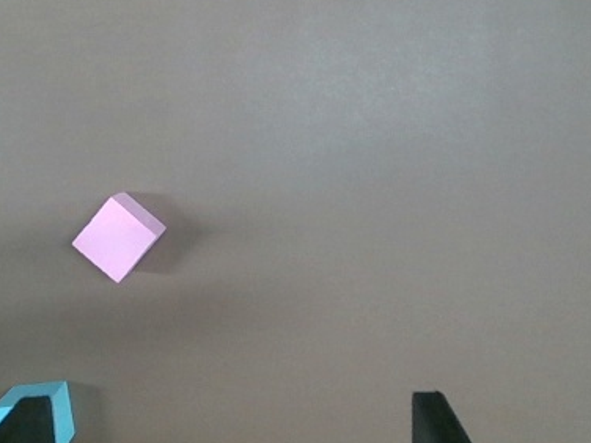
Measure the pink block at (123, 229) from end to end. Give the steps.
Actual span: about 7.1 cm
Edge pixels: (94, 264), (142, 208)
Apparent span = sqrt((142 - 94)^2 + (264 - 208)^2) = 74 px
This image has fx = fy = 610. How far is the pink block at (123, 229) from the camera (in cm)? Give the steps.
Depth = focal length * actual span / apparent span = 610 * 7.1 / 74 = 58.5 cm
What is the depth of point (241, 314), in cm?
65.2
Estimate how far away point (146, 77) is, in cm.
63.4
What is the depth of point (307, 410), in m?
0.660
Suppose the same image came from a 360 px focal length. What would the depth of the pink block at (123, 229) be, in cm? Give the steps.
Depth = focal length * actual span / apparent span = 360 * 7.1 / 74 = 34.5 cm
